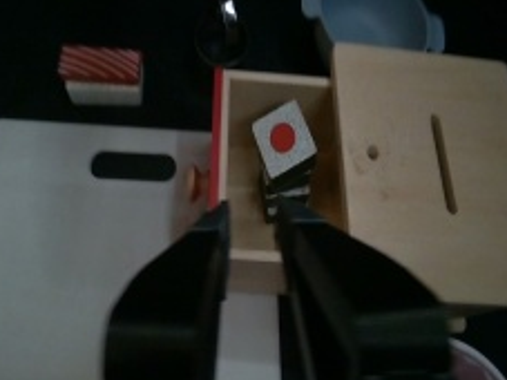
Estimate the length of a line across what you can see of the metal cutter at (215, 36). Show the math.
True size ≈ 5.3 cm
Edges: (194, 46), (241, 26)
Size in the image = √((241 − 194)² + (46 − 26)²) = 51 px
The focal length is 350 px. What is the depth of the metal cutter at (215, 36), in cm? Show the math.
Distance = focal length × true size / size in the image = 350 × 5.3 / 51 = 36.4 cm
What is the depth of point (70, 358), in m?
0.269
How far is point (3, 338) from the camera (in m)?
0.265
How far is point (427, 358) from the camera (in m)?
0.070
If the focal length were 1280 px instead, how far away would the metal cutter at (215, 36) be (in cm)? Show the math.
Distance = focal length × true size / size in the image = 1280 × 5.3 / 51 = 133.0 cm
